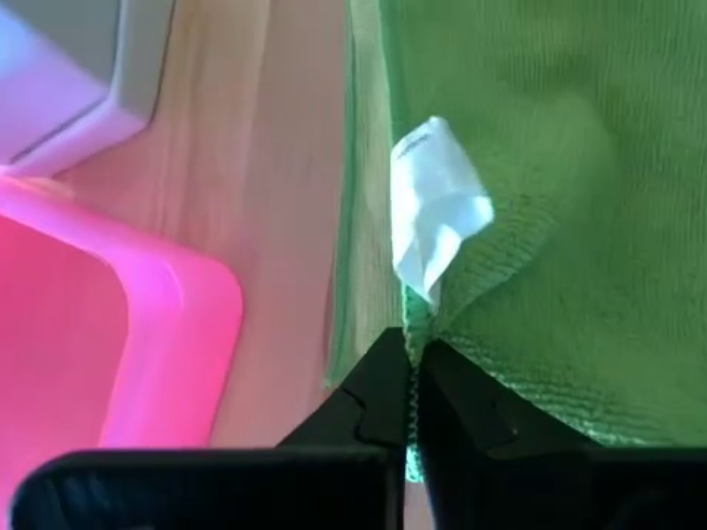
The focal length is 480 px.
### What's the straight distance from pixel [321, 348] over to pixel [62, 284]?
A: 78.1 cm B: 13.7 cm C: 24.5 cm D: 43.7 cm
B: 13.7 cm

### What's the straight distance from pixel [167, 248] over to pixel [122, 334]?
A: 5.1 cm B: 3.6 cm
A: 5.1 cm

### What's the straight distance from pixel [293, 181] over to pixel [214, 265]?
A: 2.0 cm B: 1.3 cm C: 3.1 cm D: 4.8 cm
D: 4.8 cm

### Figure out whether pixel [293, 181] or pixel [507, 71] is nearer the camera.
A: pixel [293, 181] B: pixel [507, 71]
B: pixel [507, 71]

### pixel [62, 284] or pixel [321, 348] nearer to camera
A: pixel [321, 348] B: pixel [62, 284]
A: pixel [321, 348]

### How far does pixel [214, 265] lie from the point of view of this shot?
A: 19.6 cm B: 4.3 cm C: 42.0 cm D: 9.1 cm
A: 19.6 cm

